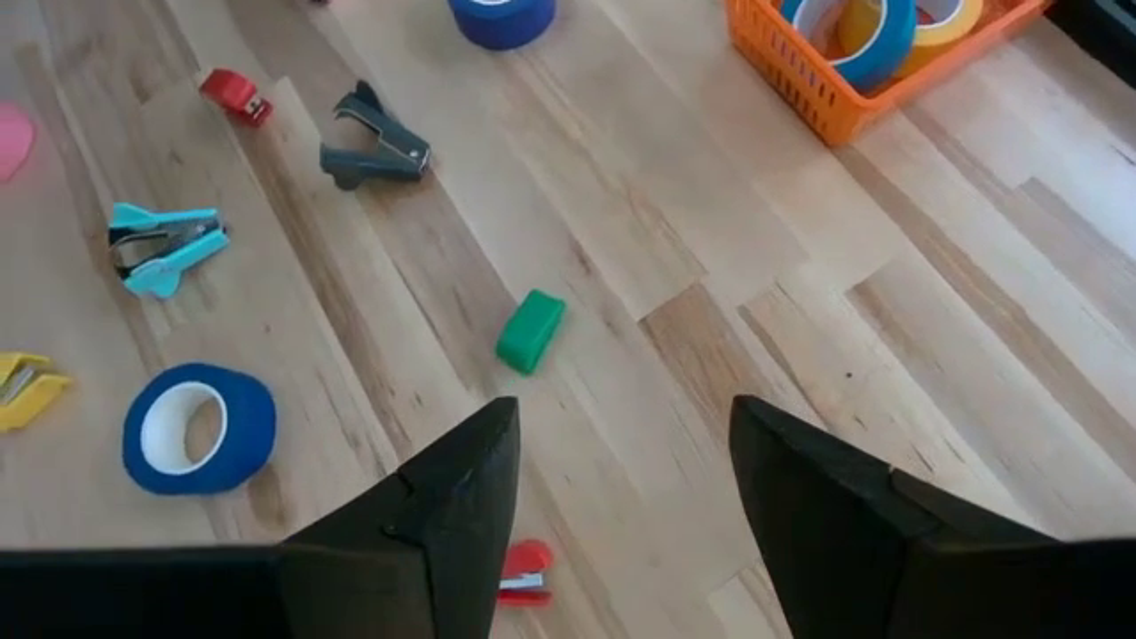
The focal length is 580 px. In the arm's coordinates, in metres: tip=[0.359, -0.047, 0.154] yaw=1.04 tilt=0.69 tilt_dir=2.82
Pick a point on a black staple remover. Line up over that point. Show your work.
Black staple remover: at (405, 157)
Where the gripper would land: (662, 471)
Offset right in the image ≈ -0.128 m
Offset up in the image ≈ 0.161 m
Image right, in the arm's axes = (cos(yaw), sin(yaw)) = (cos(1.04), sin(1.04)) = (0.506, 0.862)
Image up, in the arm's axes = (-sin(yaw), cos(yaw)) = (-0.862, 0.506)
Move = offset right · image right + offset up · image up = -0.128 · (0.506, 0.862) + 0.161 · (-0.862, 0.506) = (-0.204, -0.029) m
New position = tip + move = (0.359, -0.047) + (-0.204, -0.029) = (0.155, -0.076) m
Length of the move = √((-0.204)² + (-0.029)²) = 0.206 m
Already lined up (within 0.02 m)? 0.206 ≥ 0.02, so no
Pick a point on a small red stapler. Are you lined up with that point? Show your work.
Small red stapler: at (520, 577)
Where the gripper would land: (662, 471)
Offset right in the image ≈ -0.061 m
Offset up in the image ≈ -0.045 m
Image right, in the arm's axes = (cos(yaw), sin(yaw)) = (cos(1.04), sin(1.04)) = (0.506, 0.862)
Image up, in the arm's axes = (-sin(yaw), cos(yaw)) = (-0.862, 0.506)
Move = offset right · image right + offset up · image up = -0.061 · (0.506, 0.862) + (-0.045) · (-0.862, 0.506) = (0.008, -0.075) m
New position = tip + move = (0.359, -0.047) + (0.008, -0.075) = (0.367, -0.122) m
Length of the move = √(0.008² + (-0.075)²) = 0.075 m
Lined up (within 0.02 m)? 0.075 ≥ 0.02, so no
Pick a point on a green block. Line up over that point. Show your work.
Green block: at (529, 332)
Where the gripper would land: (662, 471)
Offset right in the image ≈ -0.058 m
Offset up in the image ≈ 0.061 m
Image right, in the arm's axes = (cos(yaw), sin(yaw)) = (cos(1.04), sin(1.04)) = (0.506, 0.862)
Image up, in the arm's axes = (-sin(yaw), cos(yaw)) = (-0.862, 0.506)
Move = offset right · image right + offset up · image up = -0.058 · (0.506, 0.862) + 0.061 · (-0.862, 0.506) = (-0.082, -0.019) m
New position = tip + move = (0.359, -0.047) + (-0.082, -0.019) = (0.277, -0.066) m
Length of the move = √((-0.082)² + (-0.019)²) = 0.084 m
Already lined up (within 0.02 m)? 0.084 ≥ 0.02, so no
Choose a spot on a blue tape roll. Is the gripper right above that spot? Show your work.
Blue tape roll: at (197, 428)
Where the gripper would land: (662, 471)
Offset right in the image ≈ -0.235 m
Offset up in the image ≈ 0.021 m
Image right, in the arm's axes = (cos(yaw), sin(yaw)) = (cos(1.04), sin(1.04)) = (0.506, 0.862)
Image up, in the arm's axes = (-sin(yaw), cos(yaw)) = (-0.862, 0.506)
Move = offset right · image right + offset up · image up = -0.235 · (0.506, 0.862) + 0.021 · (-0.862, 0.506) = (-0.137, -0.192) m
New position = tip + move = (0.359, -0.047) + (-0.137, -0.192) = (0.222, -0.239) m
Length of the move = √((-0.137)² + (-0.192)²) = 0.236 m
Lined up (within 0.02 m)? 0.236 ≥ 0.02, so no
